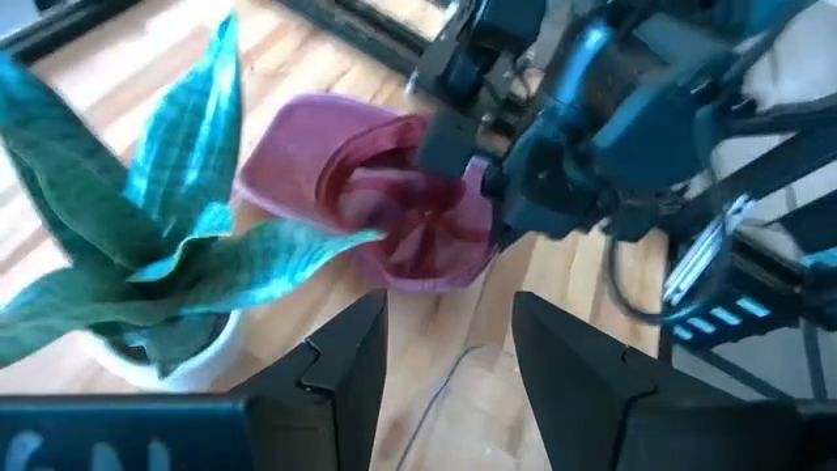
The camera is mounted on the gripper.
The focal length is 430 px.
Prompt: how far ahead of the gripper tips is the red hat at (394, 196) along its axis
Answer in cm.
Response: 34.4 cm from the fingertips.

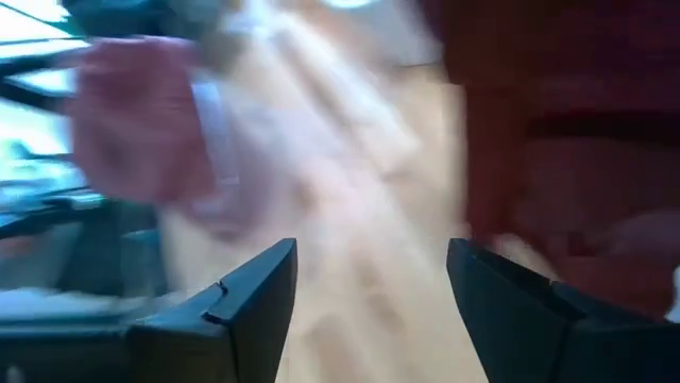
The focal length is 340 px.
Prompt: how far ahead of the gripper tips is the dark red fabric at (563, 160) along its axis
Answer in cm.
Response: 7.7 cm from the fingertips.

